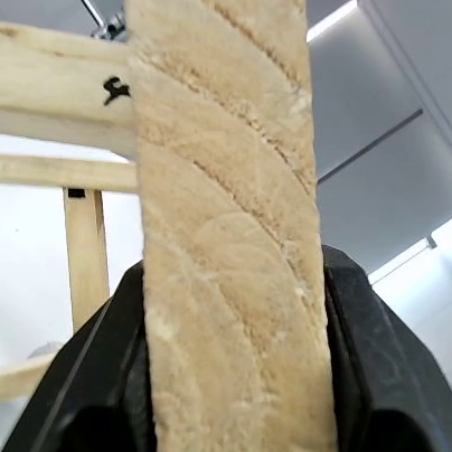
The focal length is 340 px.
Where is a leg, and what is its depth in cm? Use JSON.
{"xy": [7, 71], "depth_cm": 7.7}
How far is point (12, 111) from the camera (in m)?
0.078
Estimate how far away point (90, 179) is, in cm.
15.2
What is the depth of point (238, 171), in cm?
6.2
